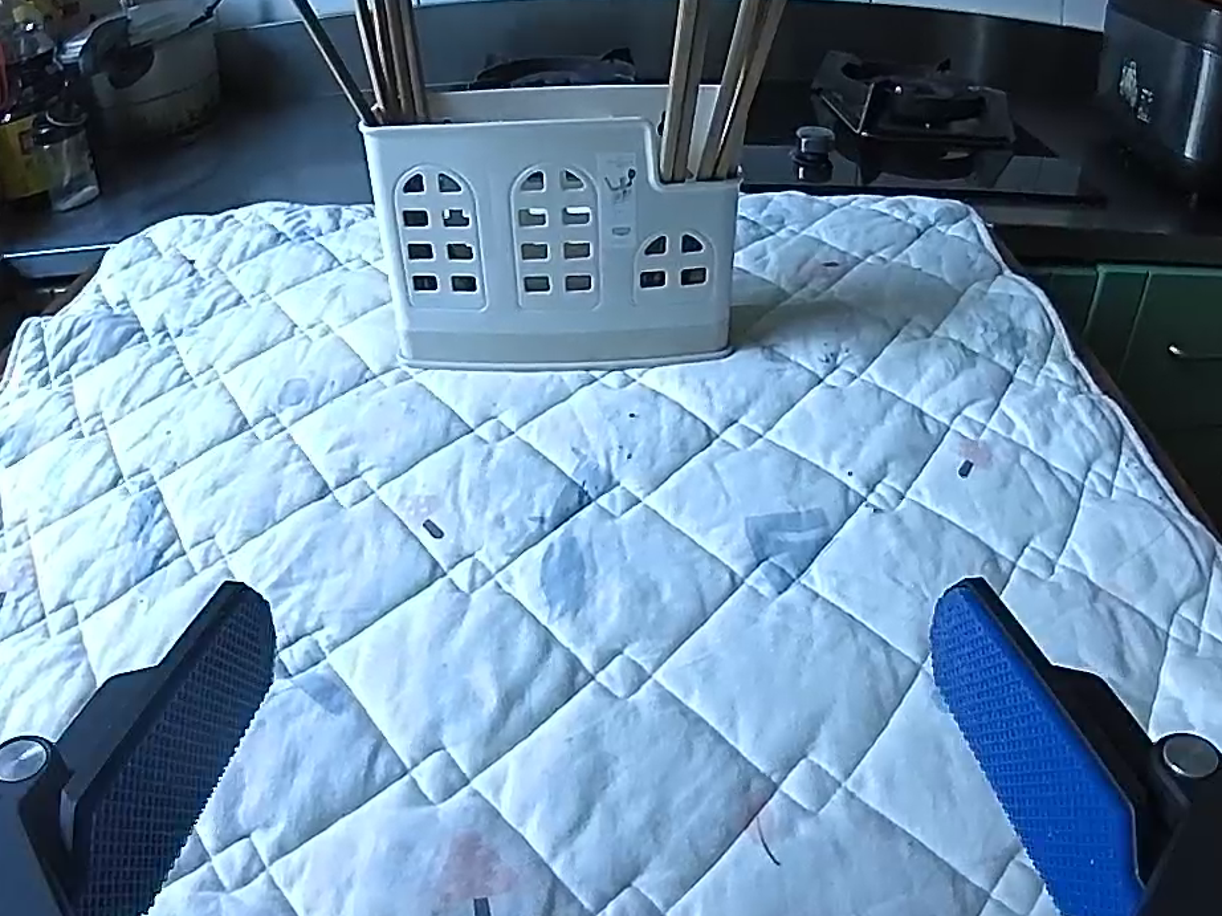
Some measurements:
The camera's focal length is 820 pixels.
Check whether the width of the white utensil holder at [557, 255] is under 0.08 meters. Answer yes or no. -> no
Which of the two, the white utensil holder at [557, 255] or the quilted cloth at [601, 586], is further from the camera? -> the white utensil holder
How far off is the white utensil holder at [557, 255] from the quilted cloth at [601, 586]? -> approx. 17.8 centimeters
